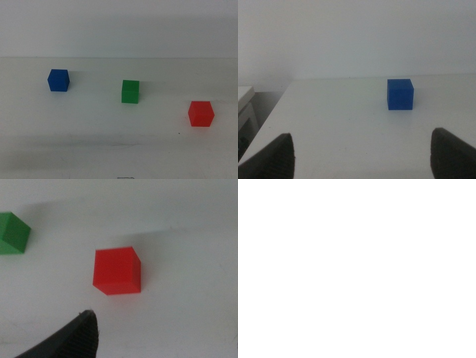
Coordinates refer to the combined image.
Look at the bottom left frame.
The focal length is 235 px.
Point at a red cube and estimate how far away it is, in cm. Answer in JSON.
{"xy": [117, 270], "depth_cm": 29.5}
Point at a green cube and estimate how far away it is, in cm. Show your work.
Location: (8, 233)
Edge pixels: (10, 212), (10, 254)
Apparent size = 254 − 212 = 42 px
True size ≈ 6.9 cm
Distance from the camera = focal length × true size ÷ apparent size = 235 × 6.9 ÷ 42 = 38.6 cm
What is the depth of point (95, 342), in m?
0.114
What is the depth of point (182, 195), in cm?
38.7
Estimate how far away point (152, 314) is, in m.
0.314
